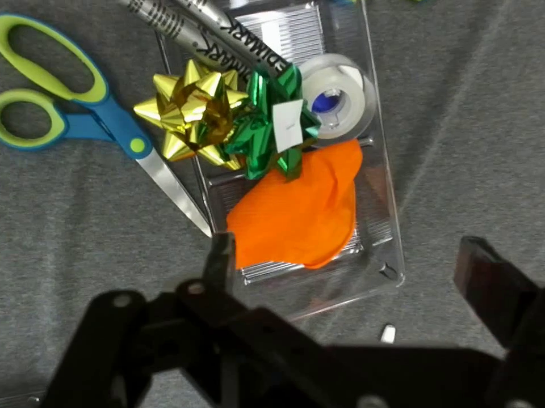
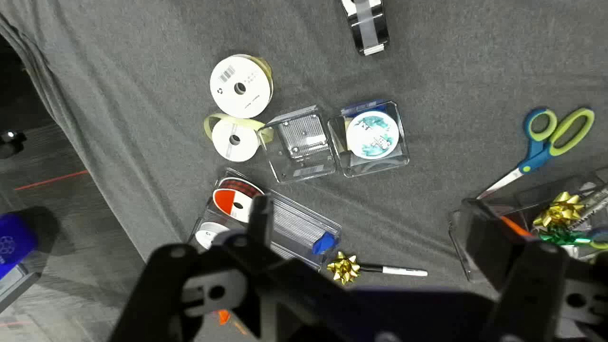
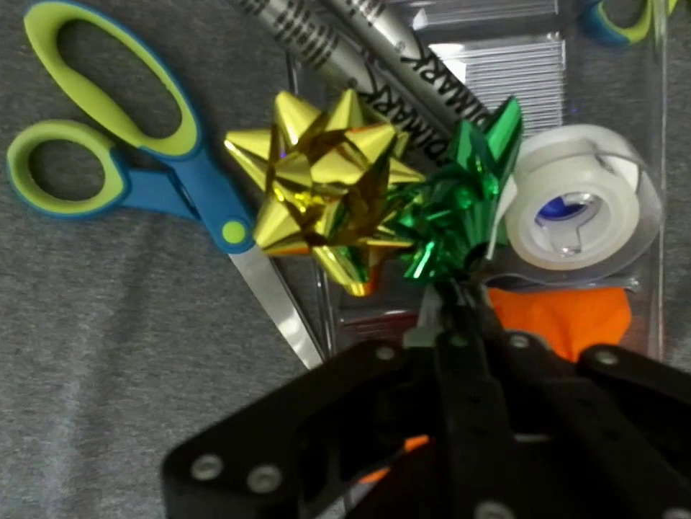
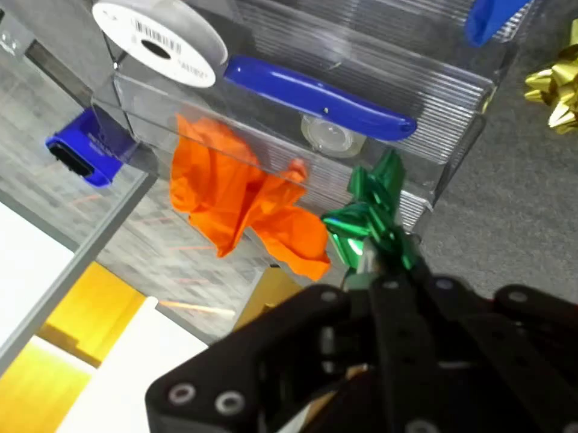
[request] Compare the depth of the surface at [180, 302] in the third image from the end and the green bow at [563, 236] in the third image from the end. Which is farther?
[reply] the green bow at [563, 236] in the third image from the end
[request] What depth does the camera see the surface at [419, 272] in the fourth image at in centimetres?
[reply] Roughly 13.5 cm from the viewpoint.
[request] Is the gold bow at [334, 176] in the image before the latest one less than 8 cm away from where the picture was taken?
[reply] no
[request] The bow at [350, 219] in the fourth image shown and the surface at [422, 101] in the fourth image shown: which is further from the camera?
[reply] The surface at [422, 101] in the fourth image shown is further away.
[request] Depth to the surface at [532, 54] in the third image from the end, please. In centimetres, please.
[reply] Roughly 49.6 cm from the viewpoint.
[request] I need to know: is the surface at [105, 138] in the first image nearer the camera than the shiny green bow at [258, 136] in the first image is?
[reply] no
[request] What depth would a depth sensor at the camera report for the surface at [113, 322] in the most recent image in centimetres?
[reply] 462.5 cm, roughly.
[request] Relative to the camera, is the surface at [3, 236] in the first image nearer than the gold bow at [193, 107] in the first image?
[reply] no
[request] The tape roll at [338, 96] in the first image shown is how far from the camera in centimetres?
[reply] Roughly 26.8 cm from the viewpoint.
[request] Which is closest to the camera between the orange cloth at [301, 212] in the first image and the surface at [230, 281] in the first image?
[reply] It looks like the surface at [230, 281] in the first image is nearer.
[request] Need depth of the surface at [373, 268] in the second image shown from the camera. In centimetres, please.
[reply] It's roughly 70.9 cm from the lens.
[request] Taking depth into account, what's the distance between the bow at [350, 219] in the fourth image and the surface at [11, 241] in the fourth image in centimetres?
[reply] Estimated: 456.1 cm.
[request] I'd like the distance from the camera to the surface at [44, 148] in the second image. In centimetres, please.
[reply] Around 167.5 cm.
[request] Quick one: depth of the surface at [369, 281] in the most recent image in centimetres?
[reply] Around 14.1 cm.
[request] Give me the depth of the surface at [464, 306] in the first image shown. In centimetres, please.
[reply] Somewhere near 39.5 cm.
